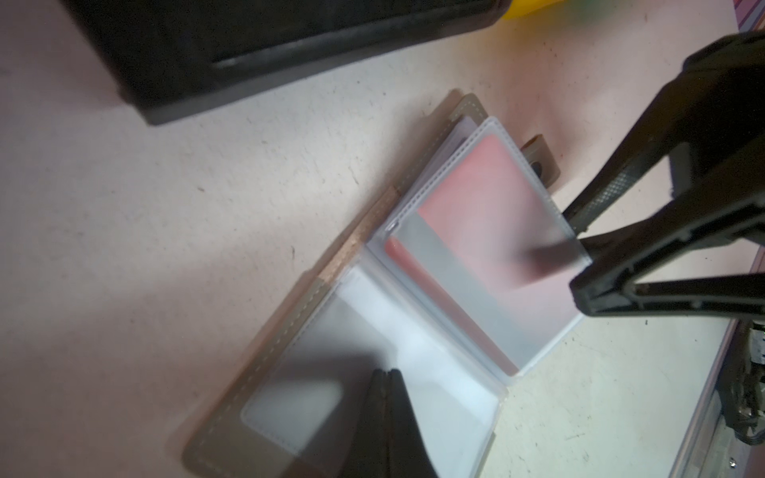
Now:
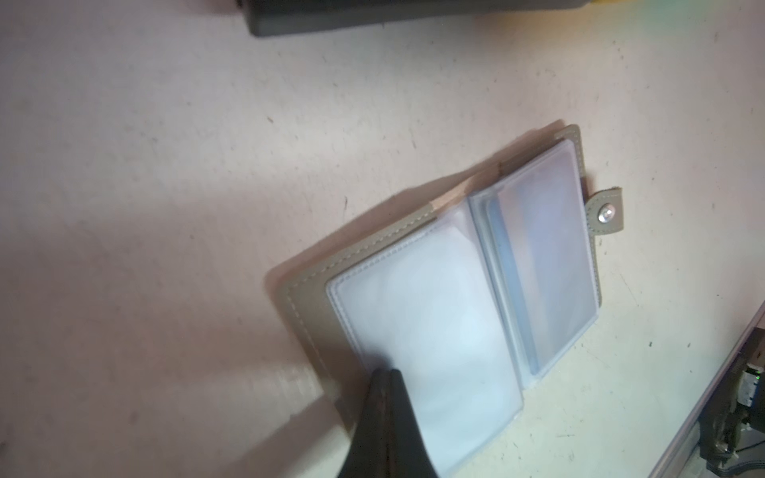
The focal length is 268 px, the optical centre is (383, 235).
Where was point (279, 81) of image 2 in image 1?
[204, 151]
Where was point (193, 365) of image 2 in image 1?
[151, 452]
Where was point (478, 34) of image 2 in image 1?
[404, 64]
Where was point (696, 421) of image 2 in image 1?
[713, 390]
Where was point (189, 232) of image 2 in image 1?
[129, 316]
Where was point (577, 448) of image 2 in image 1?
[591, 447]
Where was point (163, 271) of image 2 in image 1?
[106, 361]
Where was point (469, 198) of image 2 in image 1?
moved
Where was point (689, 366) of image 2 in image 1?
[692, 335]
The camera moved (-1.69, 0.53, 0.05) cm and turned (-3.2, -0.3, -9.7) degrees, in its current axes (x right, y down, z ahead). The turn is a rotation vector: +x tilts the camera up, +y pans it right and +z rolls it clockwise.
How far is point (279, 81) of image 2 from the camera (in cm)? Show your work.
Match in image 1: (204, 151)
Lens distortion: small, but non-square pixels can throw off triangulation
Depth by eye ≈ 7.5 cm
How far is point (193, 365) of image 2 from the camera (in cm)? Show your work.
Match in image 1: (151, 452)
Lens distortion: small, but non-square pixels can throw off triangulation
Depth by eye ≈ 7.4 cm
